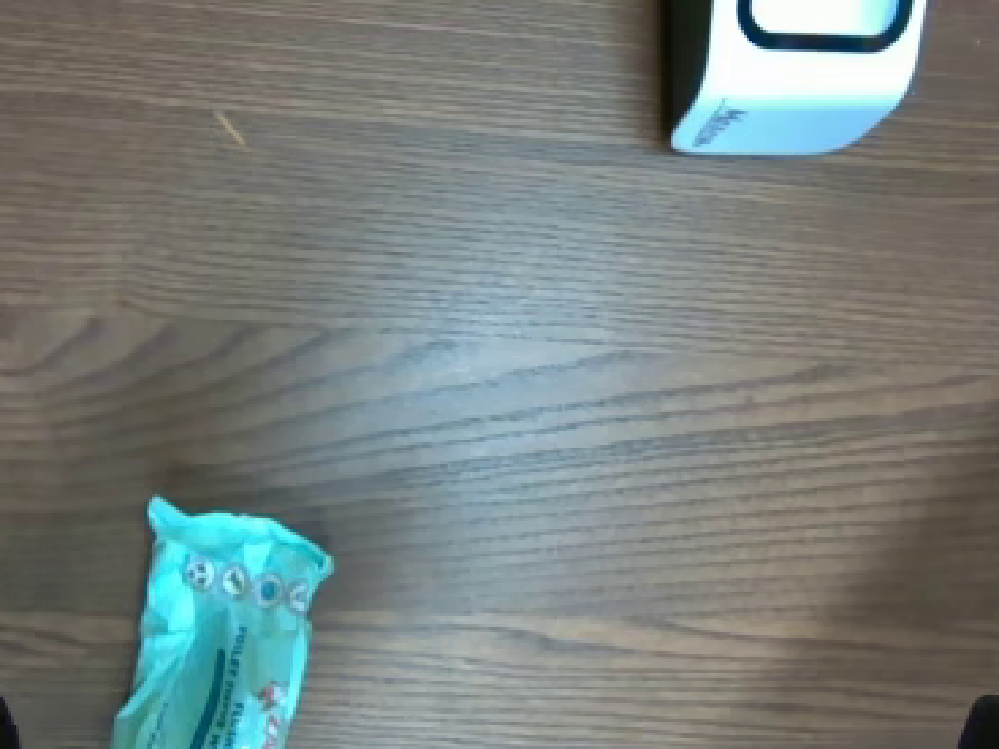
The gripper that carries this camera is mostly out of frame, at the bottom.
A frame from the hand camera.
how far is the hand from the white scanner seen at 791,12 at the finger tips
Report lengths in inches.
13.2in

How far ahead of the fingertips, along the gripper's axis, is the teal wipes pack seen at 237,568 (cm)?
22.1cm

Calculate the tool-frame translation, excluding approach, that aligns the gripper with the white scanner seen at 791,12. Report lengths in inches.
right by 4.8in, up by 2.8in

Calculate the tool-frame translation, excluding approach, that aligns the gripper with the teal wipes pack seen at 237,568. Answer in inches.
left by 3.7in, down by 5.1in

